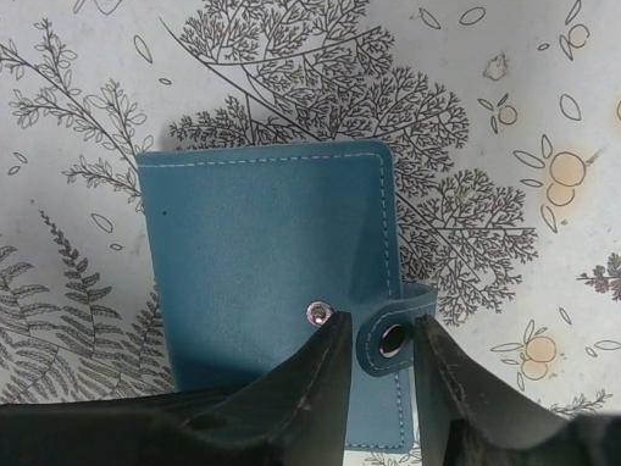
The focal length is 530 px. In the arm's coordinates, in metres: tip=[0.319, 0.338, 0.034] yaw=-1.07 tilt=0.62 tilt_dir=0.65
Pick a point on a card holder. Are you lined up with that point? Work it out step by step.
Card holder: at (273, 215)
Spot straight below the gripper: (381, 325)
Offset right in the image ≈ -0.031 m
Offset up in the image ≈ 0.031 m
Image right, in the arm's axes = (cos(yaw), sin(yaw)) = (cos(-1.07), sin(-1.07)) = (0.480, -0.877)
Image up, in the arm's axes = (-sin(yaw), cos(yaw)) = (0.877, 0.480)
Move = offset right × image right + offset up × image up = -0.031 × (0.480, -0.877) + 0.031 × (0.877, 0.480) = (0.012, 0.042) m
Target = tip + move = (0.319, 0.338) + (0.012, 0.042) = (0.331, 0.380) m
Distance to move = √(0.012² + 0.042²) = 0.044 m
Lined up (within 0.02 m)? 0.044 ≥ 0.02, so no
